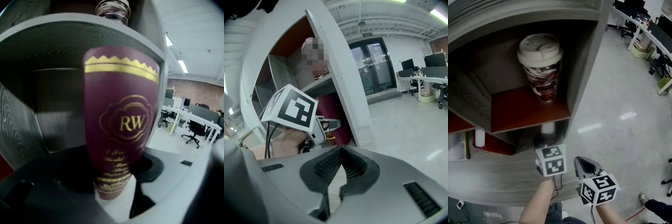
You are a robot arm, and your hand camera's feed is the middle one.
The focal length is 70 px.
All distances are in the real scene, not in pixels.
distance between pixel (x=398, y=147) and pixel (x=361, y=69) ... 8.8 feet
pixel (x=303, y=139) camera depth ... 0.4 feet
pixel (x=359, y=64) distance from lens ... 7.0 feet
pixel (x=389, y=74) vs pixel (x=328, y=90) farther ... pixel (x=389, y=74)
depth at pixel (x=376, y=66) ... 6.4 feet
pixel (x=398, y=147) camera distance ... 2.2 feet
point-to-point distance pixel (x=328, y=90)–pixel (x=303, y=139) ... 0.8 feet
